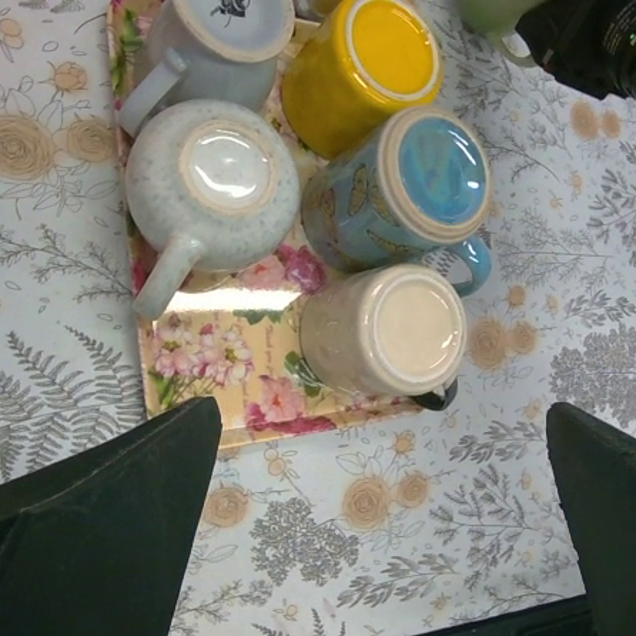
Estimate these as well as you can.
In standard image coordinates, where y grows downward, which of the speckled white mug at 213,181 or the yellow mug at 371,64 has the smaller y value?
the yellow mug
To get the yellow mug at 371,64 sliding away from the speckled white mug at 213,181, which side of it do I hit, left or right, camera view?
left
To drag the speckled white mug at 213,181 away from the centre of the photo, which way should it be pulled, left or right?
left
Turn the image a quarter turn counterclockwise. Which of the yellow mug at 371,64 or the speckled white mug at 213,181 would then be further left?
the yellow mug
